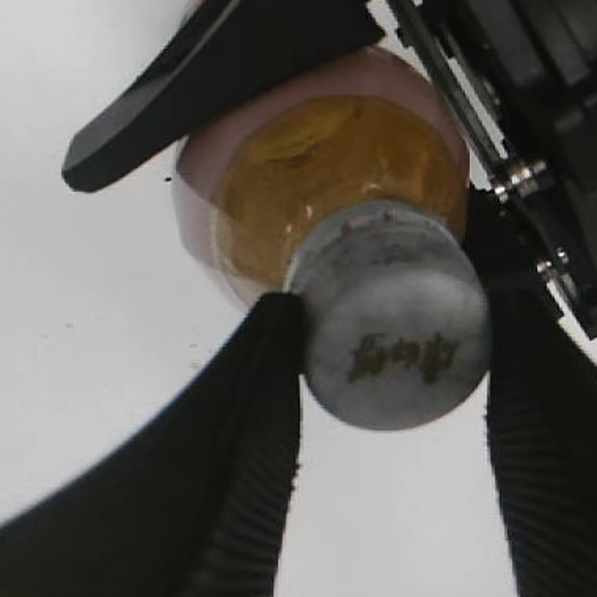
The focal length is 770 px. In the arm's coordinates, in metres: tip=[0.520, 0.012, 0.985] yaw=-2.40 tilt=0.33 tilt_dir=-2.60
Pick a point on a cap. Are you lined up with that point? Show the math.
Cap: pixel (390, 330)
Where the gripper would land: (398, 352)
Gap right in the picture ≈ -0.004 m
Gap up in the picture ≈ 0.010 m
Picture right, in the arm's axes = (cos(yaw), sin(yaw)) = (cos(-2.40), sin(-2.40)) = (-0.737, -0.675)
Picture up, in the arm's axes = (-sin(yaw), cos(yaw)) = (0.675, -0.737)
Move = gap right × picture right + gap up × picture up = -0.004 × (-0.737, -0.675) + 0.010 × (0.675, -0.737) = (0.010, -0.005) m
Goal = tip + move = (0.520, 0.012) + (0.010, -0.005) = (0.530, 0.007) m
Distance to move = √(0.010² + (-0.005)²) = 0.011 m
Lined up (within 0.02 m)? 0.011 < 0.02, so yes
